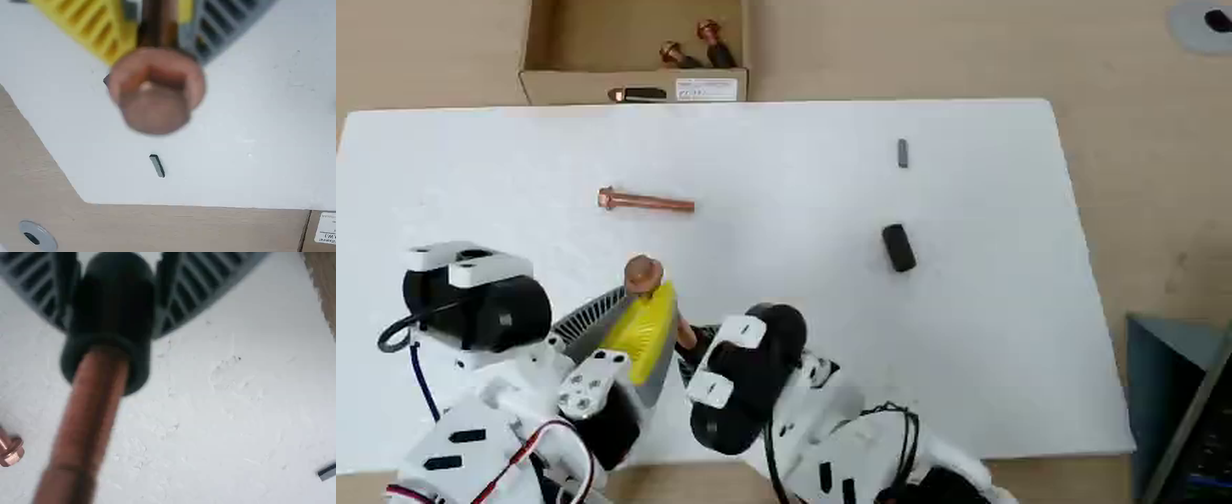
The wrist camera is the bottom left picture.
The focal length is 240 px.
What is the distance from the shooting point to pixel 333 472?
21.2 cm
